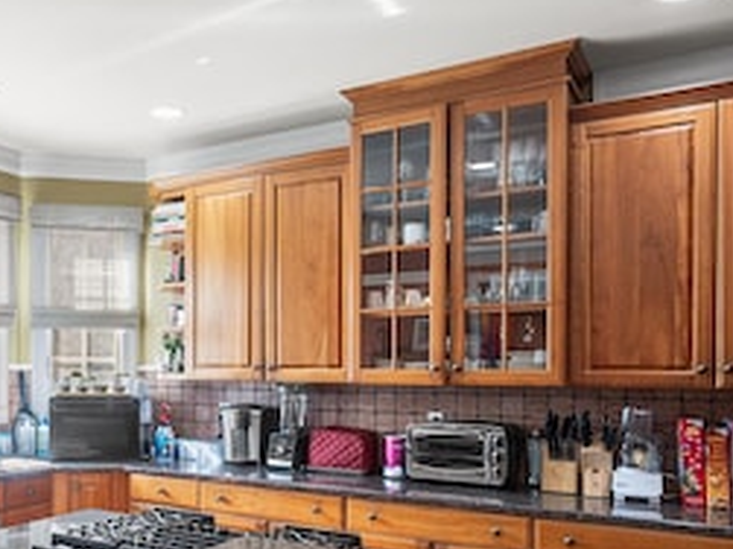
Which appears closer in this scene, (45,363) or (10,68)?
(10,68)

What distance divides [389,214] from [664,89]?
1209mm

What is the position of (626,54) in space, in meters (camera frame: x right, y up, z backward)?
(1.01, 0.88, -3.70)

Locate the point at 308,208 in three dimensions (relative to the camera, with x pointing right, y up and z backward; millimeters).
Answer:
(-324, 318, -4087)

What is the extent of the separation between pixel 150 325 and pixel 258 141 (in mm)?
1270

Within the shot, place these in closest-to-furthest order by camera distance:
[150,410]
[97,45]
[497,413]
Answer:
[97,45] → [497,413] → [150,410]

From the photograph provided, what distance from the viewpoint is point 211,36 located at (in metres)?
3.20

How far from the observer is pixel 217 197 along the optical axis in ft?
14.2

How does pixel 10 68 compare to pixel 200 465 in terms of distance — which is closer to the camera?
pixel 10 68

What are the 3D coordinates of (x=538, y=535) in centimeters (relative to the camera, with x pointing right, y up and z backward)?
(63, -100, -310)

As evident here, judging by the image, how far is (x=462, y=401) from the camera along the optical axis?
3.93 m

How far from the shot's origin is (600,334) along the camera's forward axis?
3.46m

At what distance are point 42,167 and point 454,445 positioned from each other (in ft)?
9.54

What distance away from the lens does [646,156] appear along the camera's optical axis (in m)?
3.48

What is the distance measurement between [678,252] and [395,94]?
1375mm

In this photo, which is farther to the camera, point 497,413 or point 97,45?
point 497,413

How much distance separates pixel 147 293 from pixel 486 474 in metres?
2.32

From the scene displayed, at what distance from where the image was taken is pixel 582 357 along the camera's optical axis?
3.47 m

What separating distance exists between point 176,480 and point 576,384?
1899 millimetres

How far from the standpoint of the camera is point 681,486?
339cm

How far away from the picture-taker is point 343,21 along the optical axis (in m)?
3.18

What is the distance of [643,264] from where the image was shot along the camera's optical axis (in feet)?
11.3

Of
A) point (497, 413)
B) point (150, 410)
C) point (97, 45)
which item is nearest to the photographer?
point (97, 45)
